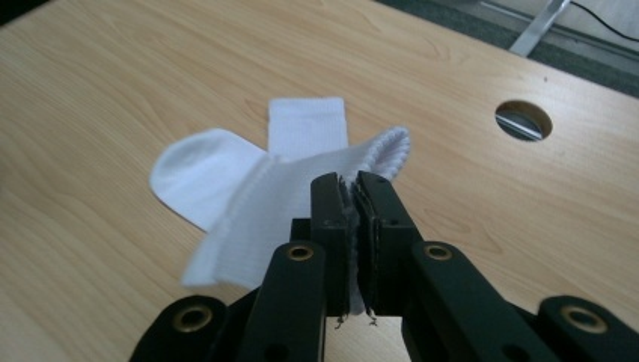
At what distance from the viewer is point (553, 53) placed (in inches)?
48.88

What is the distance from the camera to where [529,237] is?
9.59 inches

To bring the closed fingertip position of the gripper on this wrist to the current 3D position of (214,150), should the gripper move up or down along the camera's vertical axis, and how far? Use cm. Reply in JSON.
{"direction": "up", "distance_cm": 3.3}

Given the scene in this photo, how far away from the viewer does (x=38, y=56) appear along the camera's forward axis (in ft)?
1.171

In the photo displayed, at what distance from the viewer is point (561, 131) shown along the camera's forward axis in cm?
29.2

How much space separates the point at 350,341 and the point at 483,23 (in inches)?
59.64

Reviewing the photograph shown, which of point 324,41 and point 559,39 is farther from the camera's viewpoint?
point 559,39

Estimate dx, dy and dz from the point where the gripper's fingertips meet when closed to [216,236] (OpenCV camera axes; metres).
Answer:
(-0.086, 0.035, 0.133)

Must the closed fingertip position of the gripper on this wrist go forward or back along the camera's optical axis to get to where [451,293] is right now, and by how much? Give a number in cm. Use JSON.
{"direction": "back", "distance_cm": 5.4}

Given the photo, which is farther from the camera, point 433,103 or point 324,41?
point 324,41

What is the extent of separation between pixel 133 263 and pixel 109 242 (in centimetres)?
2.9

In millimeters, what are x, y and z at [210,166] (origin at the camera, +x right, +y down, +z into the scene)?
(-92, -12, 276)

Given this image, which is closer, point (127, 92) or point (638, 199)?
point (638, 199)

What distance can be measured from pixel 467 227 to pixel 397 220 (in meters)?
0.197

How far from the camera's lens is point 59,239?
0.825 ft

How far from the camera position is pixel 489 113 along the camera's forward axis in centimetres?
30.4

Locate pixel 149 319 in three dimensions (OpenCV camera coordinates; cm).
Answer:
(-11.5, 9.4, 22.1)

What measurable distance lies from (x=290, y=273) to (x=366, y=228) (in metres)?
0.027

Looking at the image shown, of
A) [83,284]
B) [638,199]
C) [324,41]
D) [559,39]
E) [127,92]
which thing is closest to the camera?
[83,284]

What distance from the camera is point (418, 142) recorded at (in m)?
0.289

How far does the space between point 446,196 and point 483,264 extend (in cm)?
5.7

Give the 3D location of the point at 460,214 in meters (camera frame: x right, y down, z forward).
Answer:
(0.110, 0.027, 0.254)

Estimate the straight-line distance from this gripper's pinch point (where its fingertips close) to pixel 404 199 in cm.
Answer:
16.1

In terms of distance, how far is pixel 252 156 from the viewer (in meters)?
0.280

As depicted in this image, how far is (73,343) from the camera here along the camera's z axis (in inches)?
8.47

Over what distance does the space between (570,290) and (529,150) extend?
0.118 m

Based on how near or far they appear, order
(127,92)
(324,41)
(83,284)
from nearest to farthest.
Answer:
(83,284) < (127,92) < (324,41)
